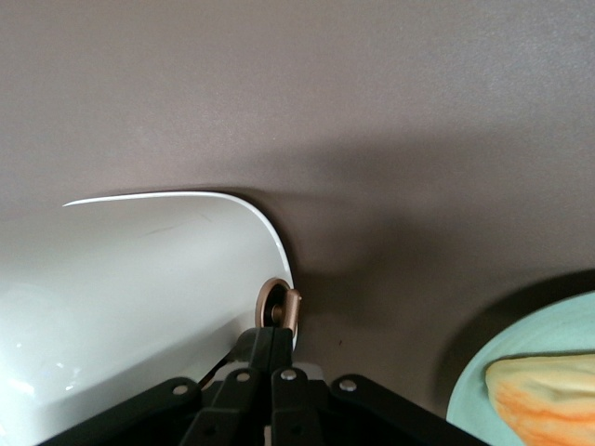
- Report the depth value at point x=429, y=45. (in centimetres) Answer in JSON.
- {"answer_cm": 17.7}
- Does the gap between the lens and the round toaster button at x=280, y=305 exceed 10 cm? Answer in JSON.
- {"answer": true}
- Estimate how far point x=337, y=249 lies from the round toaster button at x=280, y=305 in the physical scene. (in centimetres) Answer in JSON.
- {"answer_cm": 5.1}
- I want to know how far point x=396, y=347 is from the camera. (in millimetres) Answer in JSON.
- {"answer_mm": 231}
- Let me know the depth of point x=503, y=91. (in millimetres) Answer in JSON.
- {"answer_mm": 171}
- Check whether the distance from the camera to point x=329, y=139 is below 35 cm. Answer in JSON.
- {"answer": true}
